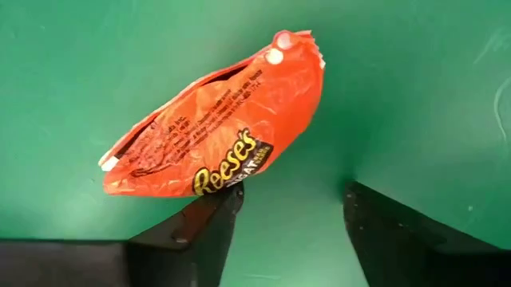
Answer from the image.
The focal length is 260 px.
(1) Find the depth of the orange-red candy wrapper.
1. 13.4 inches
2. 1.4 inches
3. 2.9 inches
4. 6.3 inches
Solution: 3.
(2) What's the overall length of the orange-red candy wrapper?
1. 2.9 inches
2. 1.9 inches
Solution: 1.
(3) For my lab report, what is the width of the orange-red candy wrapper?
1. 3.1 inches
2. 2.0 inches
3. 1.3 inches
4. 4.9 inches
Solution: 3.
